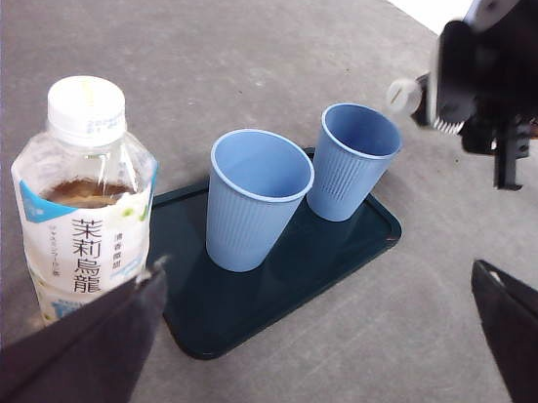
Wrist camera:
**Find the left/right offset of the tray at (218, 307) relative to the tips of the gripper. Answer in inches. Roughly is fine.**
3 inches to the left

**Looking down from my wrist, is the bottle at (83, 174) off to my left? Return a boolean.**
true

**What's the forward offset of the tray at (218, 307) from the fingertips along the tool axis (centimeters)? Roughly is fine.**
about 20 centimeters

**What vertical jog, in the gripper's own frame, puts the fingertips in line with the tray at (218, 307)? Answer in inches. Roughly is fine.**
7 inches down

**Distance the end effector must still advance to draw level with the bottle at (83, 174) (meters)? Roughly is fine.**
about 0.09 meters

